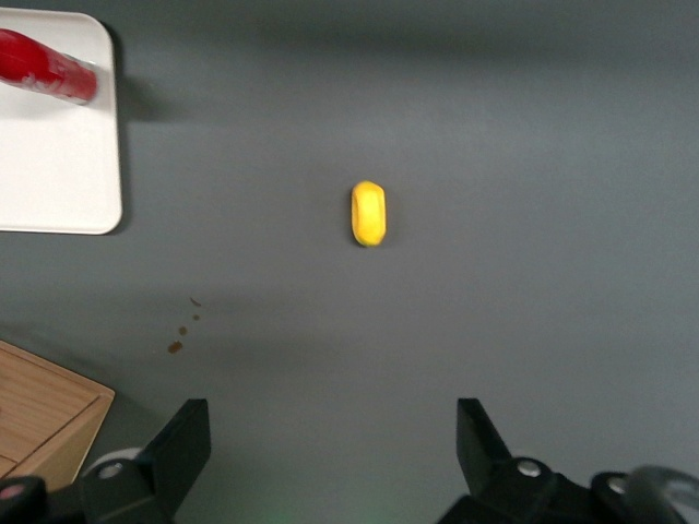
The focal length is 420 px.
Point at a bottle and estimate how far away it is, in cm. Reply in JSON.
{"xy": [44, 66], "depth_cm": 42.8}
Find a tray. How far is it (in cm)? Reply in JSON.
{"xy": [60, 175], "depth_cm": 54.0}
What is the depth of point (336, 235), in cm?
57.4
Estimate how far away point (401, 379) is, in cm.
61.8
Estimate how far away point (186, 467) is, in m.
0.12
